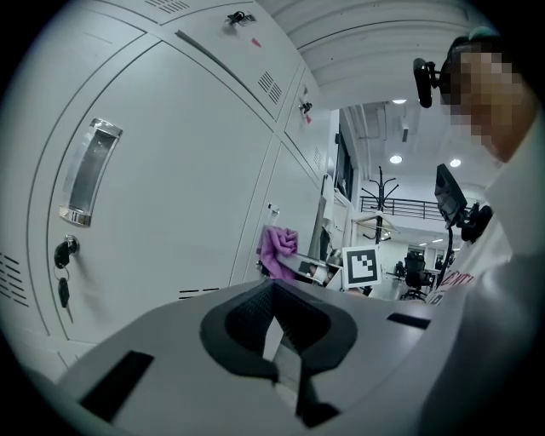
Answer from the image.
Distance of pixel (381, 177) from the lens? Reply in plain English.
Close to 41.3 inches.
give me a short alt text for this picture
gripper view beside grey metal lockers
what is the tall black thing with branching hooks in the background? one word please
rack
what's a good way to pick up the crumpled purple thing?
pinch a fold gently and lift
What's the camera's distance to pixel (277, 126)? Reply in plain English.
Maybe 10.0 inches.
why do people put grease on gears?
grease cuts down friction and wear so the gears turn smoothly.
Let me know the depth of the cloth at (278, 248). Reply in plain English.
Approximately 9.1 inches.
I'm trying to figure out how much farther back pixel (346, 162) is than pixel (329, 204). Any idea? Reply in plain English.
Around 127.0 inches deeper.
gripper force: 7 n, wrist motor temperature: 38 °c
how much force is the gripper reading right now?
the gripper force is reading 7 n.
